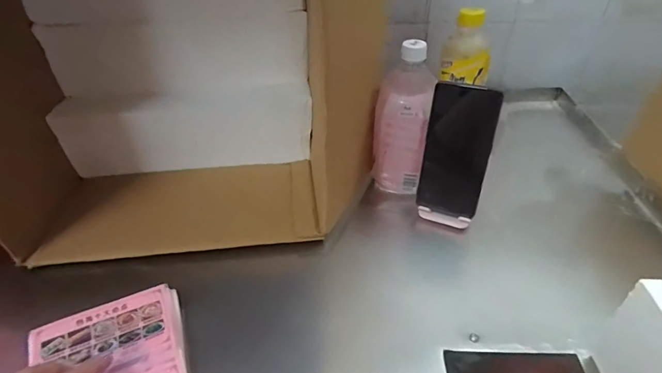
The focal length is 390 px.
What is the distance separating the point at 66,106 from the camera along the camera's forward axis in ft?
1.837

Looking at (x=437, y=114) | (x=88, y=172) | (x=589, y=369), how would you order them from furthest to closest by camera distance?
(x=88, y=172) > (x=437, y=114) > (x=589, y=369)

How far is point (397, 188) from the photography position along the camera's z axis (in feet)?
1.857

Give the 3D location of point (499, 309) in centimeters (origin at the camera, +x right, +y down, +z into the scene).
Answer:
(22.7, 16.6, 52.9)

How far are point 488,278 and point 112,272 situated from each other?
48.3 centimetres

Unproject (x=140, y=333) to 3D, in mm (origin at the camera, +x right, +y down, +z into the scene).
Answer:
(-183, 141, 377)

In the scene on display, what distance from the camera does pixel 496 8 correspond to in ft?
2.141

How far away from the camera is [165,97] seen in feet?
2.103

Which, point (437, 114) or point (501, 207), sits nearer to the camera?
point (437, 114)

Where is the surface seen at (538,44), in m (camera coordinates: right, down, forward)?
(0.361, -0.247, 0.681)

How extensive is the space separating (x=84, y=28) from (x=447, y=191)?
0.545 m

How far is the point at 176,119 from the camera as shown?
695 mm

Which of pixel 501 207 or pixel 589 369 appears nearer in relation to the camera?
pixel 589 369

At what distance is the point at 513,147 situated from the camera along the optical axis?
2.085ft

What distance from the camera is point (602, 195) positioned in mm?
543

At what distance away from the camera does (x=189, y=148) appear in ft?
2.524

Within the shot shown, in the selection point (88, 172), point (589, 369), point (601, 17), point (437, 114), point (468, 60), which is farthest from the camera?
point (601, 17)

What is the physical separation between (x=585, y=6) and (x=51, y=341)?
86.8 centimetres

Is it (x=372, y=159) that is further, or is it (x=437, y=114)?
(x=372, y=159)

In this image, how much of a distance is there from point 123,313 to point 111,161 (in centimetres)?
34.1

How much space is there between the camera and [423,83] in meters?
0.496

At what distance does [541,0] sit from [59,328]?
2.589ft
